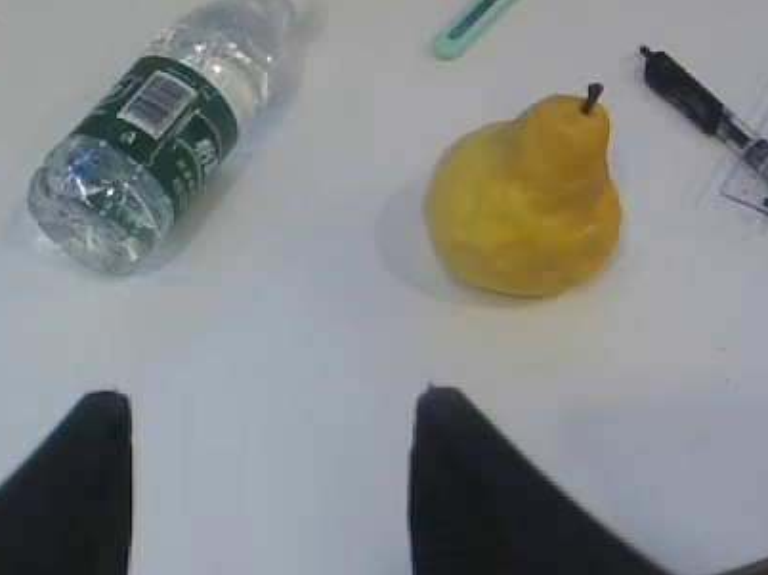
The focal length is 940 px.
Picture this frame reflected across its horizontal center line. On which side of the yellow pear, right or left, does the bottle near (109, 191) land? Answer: Left.
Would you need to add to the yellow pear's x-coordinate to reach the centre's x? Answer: No.
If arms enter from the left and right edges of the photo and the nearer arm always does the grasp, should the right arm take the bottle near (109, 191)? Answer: No.
